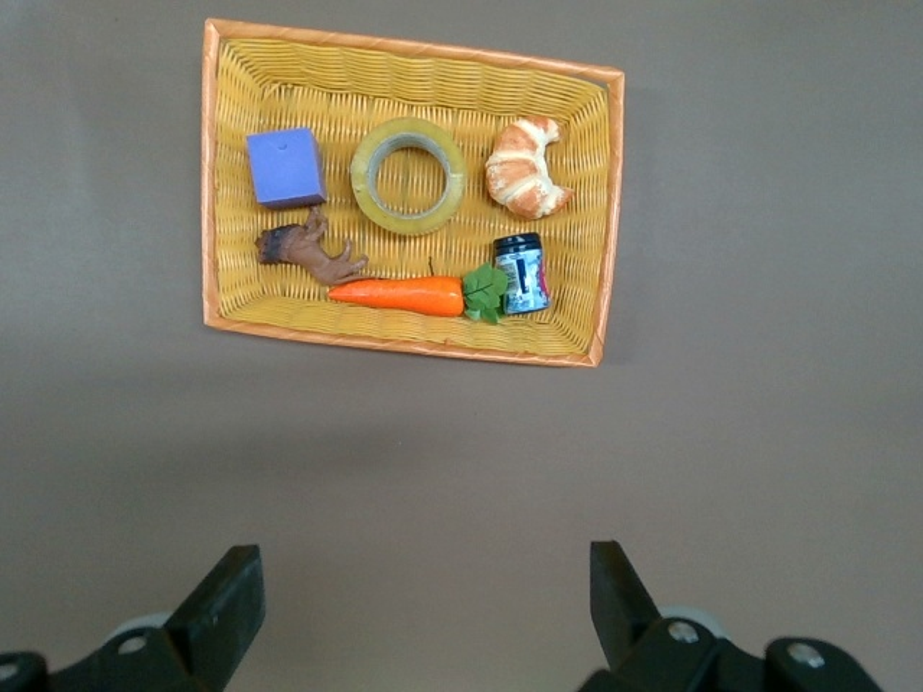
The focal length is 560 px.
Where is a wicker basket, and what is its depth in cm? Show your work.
Pixel: (270, 78)
Endpoints: (202, 174), (618, 218)
Apparent size = √((618 - 202)² + (218 - 174)²) = 418 px
Real size ≈ 39.6 cm
Distance = focal length × real size / apparent size = 560 × 39.6 / 418 = 53.1 cm
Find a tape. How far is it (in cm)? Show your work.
Pixel: (405, 133)
Endpoints: (408, 118), (408, 234)
Apparent size = 234 - 118 = 116 px
Real size ≈ 11.0 cm
Distance = focal length × real size / apparent size = 560 × 11.0 / 116 = 53.1 cm
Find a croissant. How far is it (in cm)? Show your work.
Pixel: (521, 183)
Endpoints: (515, 123), (537, 218)
Apparent size = √((537 - 515)² + (218 - 123)²) = 98 px
Real size ≈ 9.6 cm
Distance = focal length × real size / apparent size = 560 × 9.6 / 98 = 54.9 cm
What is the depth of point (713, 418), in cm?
63.3
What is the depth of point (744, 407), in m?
0.63
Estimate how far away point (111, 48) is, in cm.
56.7
